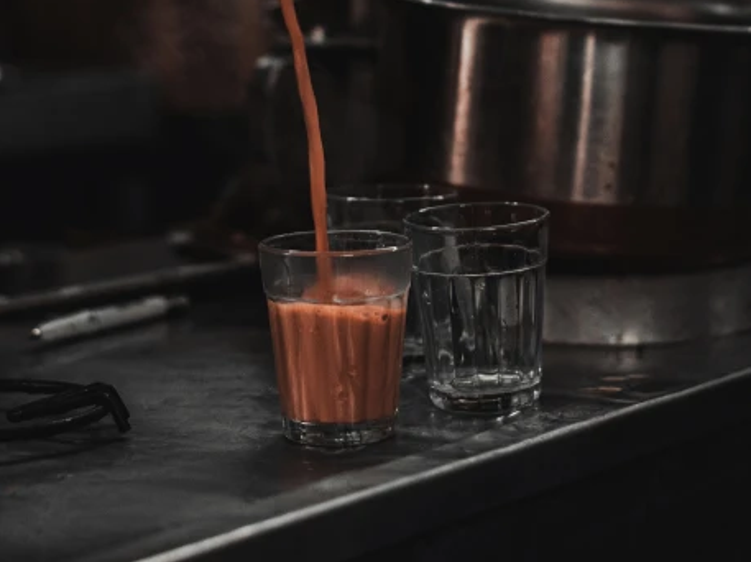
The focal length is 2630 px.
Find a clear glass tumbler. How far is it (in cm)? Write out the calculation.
Position in the image: (337, 332)
Opposite edges: (337, 230), (339, 449)
Apparent span = √((339 - 337)² + (449 - 230)²) = 219 px
Real span ≈ 8.7 cm
Depth = focal length · real span / apparent span = 2630 · 8.7 / 219 = 104.5 cm
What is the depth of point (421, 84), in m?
1.245
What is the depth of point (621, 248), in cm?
120.0
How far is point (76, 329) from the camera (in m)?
1.242
